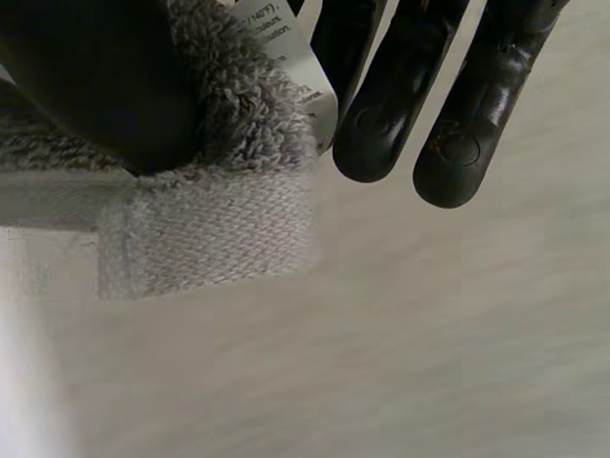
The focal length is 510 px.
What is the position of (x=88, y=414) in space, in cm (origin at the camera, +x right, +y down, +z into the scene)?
(-24.2, 20.7, 57.3)

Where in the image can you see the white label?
(277,35)

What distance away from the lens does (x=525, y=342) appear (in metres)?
0.59

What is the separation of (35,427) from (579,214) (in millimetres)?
653

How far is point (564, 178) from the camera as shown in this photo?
567 mm

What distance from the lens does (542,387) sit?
1.967ft

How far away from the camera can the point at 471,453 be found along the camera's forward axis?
60.5cm

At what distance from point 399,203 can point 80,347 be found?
1.260 feet

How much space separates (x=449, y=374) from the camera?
59.0 centimetres

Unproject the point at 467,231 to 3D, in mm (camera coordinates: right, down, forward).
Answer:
(180, 2, 568)

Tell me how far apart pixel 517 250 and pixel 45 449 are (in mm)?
573

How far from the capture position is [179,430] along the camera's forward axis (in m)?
0.58

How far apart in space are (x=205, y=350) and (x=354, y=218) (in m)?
0.22

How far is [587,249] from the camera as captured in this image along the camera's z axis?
22.85 inches

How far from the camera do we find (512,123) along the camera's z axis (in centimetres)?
55.4
